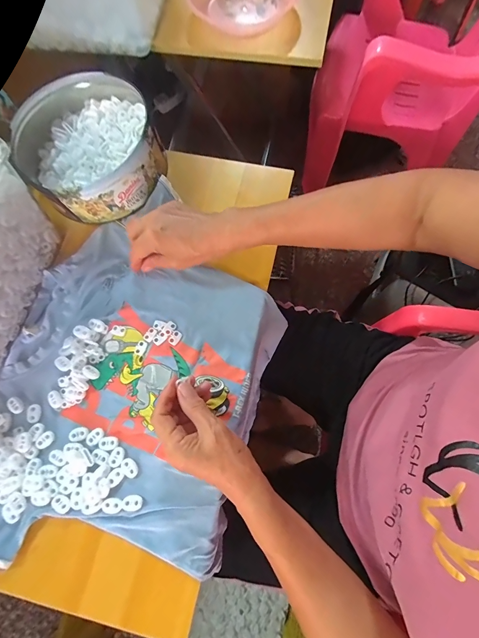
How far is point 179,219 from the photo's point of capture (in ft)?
1.200

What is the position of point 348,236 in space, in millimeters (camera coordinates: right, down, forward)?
(125, -93, 351)

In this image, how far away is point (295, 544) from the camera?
286 mm

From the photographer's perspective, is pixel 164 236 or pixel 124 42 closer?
pixel 164 236

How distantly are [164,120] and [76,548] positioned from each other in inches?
53.48

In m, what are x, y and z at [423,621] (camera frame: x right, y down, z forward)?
(0.114, 0.188, 0.181)

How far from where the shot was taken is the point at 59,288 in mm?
431

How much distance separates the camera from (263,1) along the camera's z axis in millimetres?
582

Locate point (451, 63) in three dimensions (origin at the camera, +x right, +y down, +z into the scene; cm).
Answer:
(37.9, -45.4, 55.9)

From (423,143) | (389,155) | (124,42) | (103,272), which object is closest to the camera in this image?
(103,272)

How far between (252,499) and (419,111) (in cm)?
95.5

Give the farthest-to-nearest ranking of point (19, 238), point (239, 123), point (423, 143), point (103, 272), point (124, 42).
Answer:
point (239, 123) > point (423, 143) > point (124, 42) > point (103, 272) > point (19, 238)

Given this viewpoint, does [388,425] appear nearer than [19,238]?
Yes

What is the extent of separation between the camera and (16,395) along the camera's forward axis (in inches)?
15.42

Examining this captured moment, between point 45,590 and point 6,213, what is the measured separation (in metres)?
0.411

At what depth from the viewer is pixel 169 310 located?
41.7 cm

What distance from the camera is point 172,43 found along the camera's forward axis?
0.560 metres

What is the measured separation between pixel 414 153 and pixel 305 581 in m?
0.947

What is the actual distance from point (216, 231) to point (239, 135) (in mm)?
971

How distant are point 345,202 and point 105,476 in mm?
406

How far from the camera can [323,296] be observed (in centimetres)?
94.8

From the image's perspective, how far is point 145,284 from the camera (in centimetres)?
43.0

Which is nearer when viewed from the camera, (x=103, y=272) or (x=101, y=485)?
(x=101, y=485)
